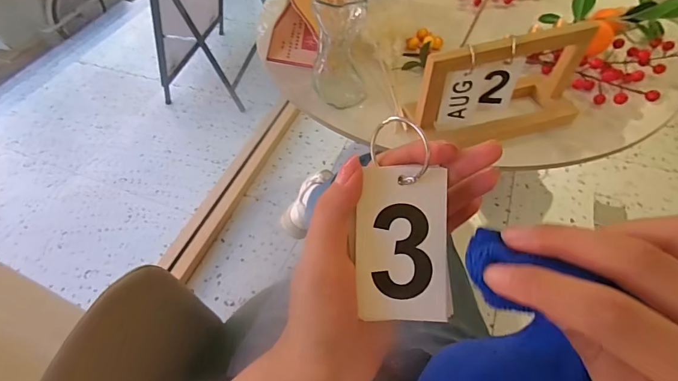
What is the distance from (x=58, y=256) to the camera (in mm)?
1219

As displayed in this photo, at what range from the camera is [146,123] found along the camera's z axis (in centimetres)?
160.2

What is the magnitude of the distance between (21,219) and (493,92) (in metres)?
1.54

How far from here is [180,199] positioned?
1.34 meters

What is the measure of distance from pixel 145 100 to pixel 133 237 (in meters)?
0.73

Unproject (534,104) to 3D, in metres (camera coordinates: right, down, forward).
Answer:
(0.262, -0.118, 0.545)

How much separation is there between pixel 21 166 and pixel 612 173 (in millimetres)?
2154

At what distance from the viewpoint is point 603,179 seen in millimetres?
1367

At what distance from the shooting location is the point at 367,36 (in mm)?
595

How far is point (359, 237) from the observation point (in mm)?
199

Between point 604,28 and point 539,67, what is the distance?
3.40 inches

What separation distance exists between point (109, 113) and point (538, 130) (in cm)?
170.9

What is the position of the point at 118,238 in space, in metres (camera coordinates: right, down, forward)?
(-0.730, 0.159, 1.261)

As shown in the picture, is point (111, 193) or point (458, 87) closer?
point (458, 87)

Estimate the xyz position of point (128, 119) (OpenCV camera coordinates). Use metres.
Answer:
(-0.899, -0.302, 1.613)

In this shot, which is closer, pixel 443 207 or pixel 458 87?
pixel 443 207

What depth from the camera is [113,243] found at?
1249 millimetres

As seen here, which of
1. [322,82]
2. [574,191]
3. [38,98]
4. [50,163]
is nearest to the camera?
[322,82]

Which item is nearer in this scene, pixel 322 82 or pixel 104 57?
pixel 322 82

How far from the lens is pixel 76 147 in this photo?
1526 millimetres

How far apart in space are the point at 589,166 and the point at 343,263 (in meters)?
1.49

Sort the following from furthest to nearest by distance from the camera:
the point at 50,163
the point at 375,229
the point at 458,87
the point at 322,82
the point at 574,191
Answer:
the point at 50,163 > the point at 574,191 > the point at 322,82 > the point at 458,87 > the point at 375,229

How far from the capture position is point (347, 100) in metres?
0.55
